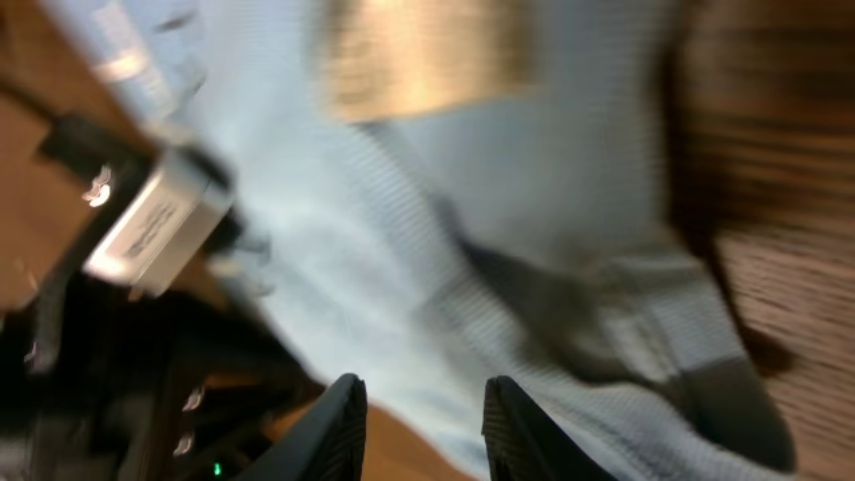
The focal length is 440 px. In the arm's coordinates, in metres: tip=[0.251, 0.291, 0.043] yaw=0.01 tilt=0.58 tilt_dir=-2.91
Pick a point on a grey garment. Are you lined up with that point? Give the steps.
Grey garment: at (476, 261)
Spot straight below the gripper: (510, 286)
Offset right in the image ≈ -0.011 m
Offset up in the image ≈ 0.006 m
Image right, in the arm's axes = (cos(yaw), sin(yaw)) = (cos(0.01), sin(0.01)) = (1.000, 0.010)
Image up, in the arm's axes = (-sin(yaw), cos(yaw)) = (-0.010, 1.000)
Move = offset right * image right + offset up * image up = -0.011 * (1.000, 0.010) + 0.006 * (-0.010, 1.000) = (-0.011, 0.006) m
Target = tip + move = (0.251, 0.291) + (-0.011, 0.006) = (0.240, 0.297) m
Length of the move = sqrt((-0.011)^2 + 0.006^2) = 0.013 m
Lined up (within 0.02 m)? 0.013 < 0.02, so yes
